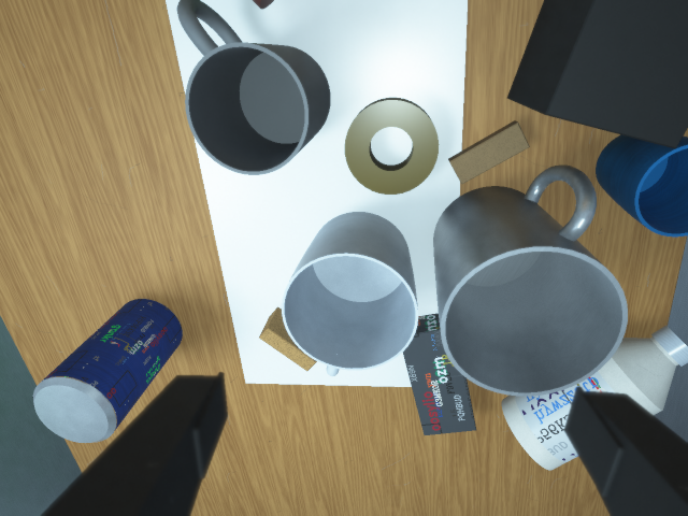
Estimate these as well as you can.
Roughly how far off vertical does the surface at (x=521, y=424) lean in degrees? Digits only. 32
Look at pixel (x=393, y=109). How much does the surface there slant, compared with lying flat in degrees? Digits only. 0
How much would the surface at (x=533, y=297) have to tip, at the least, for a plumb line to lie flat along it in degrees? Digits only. 2
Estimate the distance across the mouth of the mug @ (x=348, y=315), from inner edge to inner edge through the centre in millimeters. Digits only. 90
